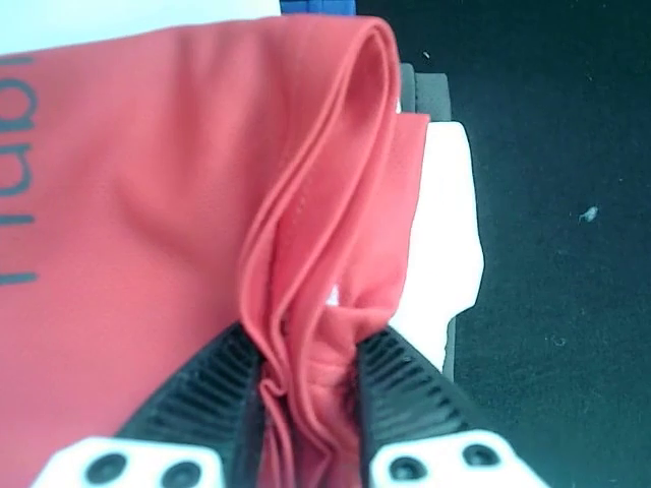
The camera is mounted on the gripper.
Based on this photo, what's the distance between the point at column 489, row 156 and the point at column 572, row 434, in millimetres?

Just about 147 millimetres.

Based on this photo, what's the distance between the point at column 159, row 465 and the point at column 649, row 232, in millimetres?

Just about 268 millimetres.

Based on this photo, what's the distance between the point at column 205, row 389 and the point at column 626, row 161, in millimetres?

Just about 249 millimetres.

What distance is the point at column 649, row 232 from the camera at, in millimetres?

247 millimetres.

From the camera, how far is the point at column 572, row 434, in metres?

Roughly 0.235 metres from the viewpoint.

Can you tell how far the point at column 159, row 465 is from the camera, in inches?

Its depth is about 2.9 inches.

